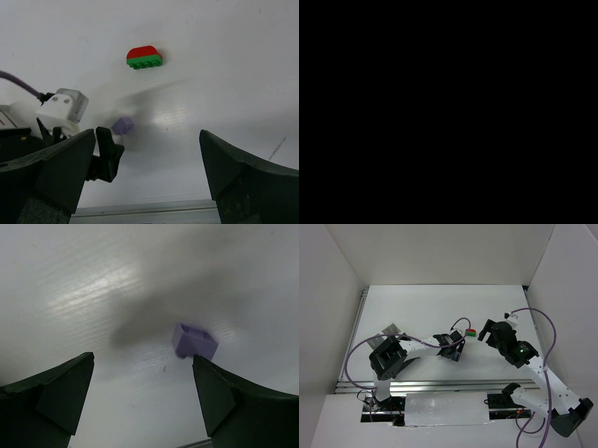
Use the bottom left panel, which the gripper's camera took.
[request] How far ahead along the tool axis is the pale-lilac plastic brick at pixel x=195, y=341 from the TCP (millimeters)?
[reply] 13
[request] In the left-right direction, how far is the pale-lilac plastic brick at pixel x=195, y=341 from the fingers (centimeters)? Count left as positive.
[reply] -4.4
